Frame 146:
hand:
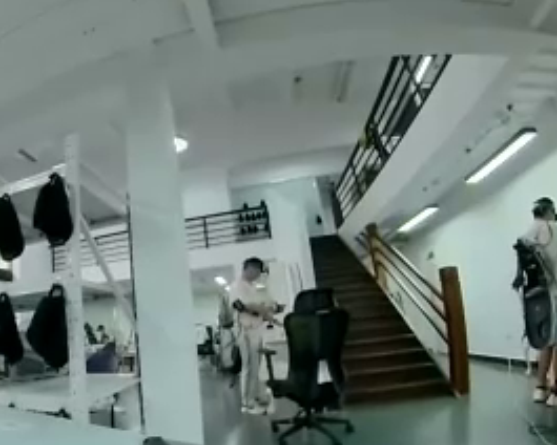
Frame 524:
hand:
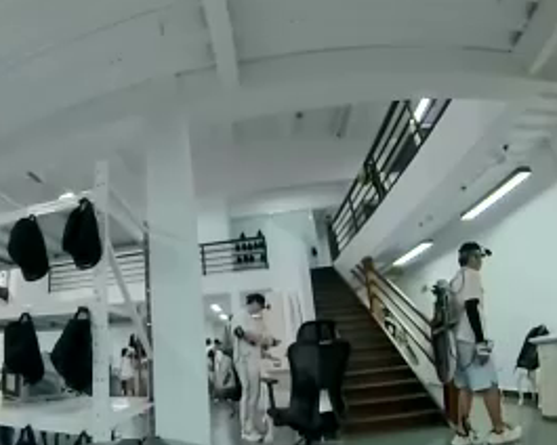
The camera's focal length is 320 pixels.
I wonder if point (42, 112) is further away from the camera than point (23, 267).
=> yes
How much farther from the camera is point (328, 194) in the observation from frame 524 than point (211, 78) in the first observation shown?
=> 18.5 ft
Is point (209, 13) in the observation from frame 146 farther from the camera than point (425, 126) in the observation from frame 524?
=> no
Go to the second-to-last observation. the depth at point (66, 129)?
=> 5.8 ft
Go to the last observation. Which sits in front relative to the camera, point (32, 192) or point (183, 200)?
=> point (183, 200)
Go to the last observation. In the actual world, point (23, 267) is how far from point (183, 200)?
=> 2.9 ft
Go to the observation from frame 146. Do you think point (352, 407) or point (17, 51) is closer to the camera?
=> point (17, 51)
